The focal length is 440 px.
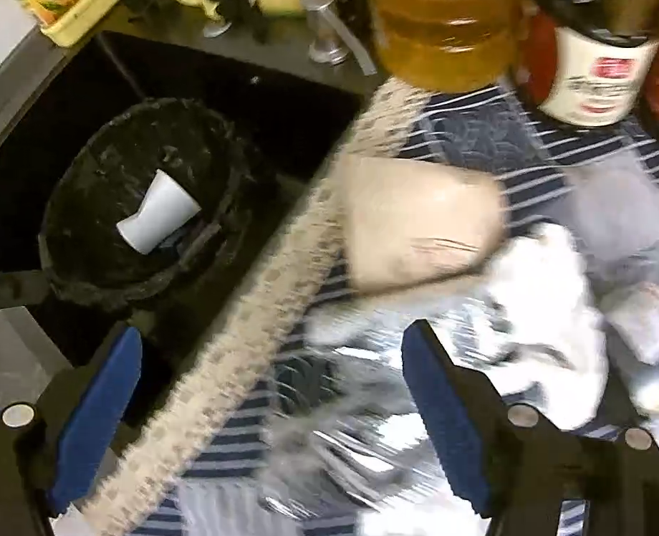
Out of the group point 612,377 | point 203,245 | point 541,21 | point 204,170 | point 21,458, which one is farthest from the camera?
point 204,170

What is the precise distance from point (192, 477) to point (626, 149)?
1.214ft

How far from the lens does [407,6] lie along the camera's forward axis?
24.3cm

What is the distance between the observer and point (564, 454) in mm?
73

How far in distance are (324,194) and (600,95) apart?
20.1cm

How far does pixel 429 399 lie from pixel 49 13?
583 millimetres

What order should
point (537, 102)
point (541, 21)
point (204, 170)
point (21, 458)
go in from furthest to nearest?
point (204, 170), point (537, 102), point (541, 21), point (21, 458)

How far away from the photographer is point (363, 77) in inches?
12.94

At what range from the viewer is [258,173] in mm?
402

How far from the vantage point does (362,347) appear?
21.6 centimetres

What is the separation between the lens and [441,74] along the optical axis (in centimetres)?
29.0

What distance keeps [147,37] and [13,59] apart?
0.221m

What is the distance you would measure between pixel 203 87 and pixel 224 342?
1.028ft

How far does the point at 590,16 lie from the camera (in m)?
0.184

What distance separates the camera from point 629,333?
167mm

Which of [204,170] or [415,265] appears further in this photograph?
[204,170]

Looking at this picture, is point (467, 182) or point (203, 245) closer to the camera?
point (467, 182)

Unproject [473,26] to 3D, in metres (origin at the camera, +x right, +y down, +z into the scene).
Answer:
(0.099, -0.152, 0.245)

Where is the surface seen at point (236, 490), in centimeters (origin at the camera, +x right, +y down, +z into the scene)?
(-5.1, 13.6, 23.9)

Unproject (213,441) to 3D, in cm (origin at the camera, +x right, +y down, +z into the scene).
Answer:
(-6.8, 10.9, 25.2)

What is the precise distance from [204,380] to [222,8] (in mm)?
351

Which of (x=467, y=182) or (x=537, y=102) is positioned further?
(x=537, y=102)

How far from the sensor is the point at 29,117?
1.419 feet
